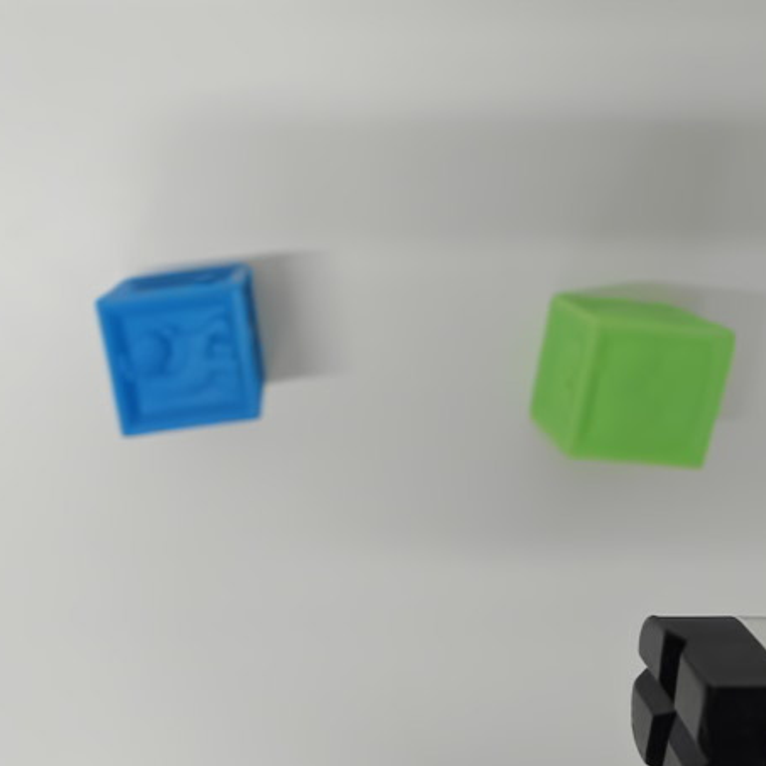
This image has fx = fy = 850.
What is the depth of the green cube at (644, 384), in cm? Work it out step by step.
True size ≈ 7.5 cm
Endpoints: (536, 367), (723, 398)
Size in the image = √((723 - 536)² + (398 - 367)²) = 190 px
Distance = focal length × true size / size in the image = 850 × 7.5 / 190 = 33.6 cm
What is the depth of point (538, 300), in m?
0.37
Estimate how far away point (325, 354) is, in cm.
37.3
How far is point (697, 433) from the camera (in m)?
0.33
